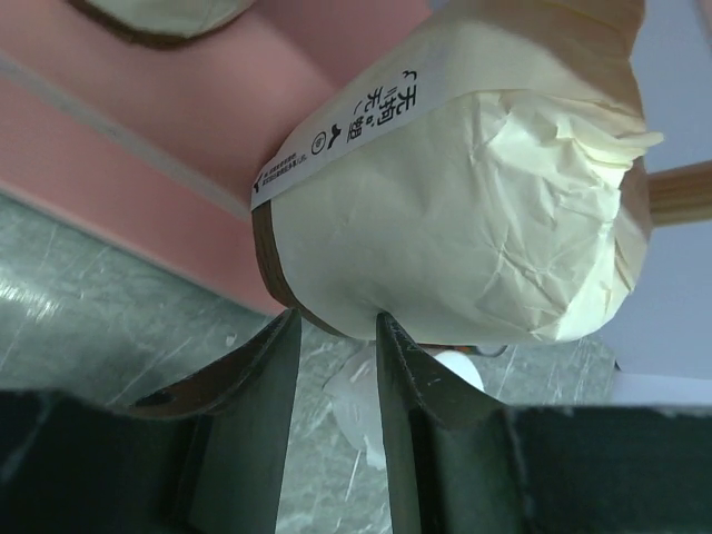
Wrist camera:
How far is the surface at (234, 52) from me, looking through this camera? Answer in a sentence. The surface at (234, 52) has a depth from the camera of 0.181 meters.
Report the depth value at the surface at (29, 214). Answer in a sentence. The surface at (29, 214) is at a depth of 0.290 meters.
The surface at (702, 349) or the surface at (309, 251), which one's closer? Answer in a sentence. Between the surface at (309, 251) and the surface at (702, 349), the one more in the foreground is the surface at (309, 251).
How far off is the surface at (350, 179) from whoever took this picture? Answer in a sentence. The depth of the surface at (350, 179) is 0.128 meters.
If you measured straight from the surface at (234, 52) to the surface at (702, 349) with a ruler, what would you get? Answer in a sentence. The segment joining the surface at (234, 52) and the surface at (702, 349) has a length of 0.849 meters.
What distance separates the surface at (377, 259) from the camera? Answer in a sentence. The depth at the surface at (377, 259) is 0.132 meters.
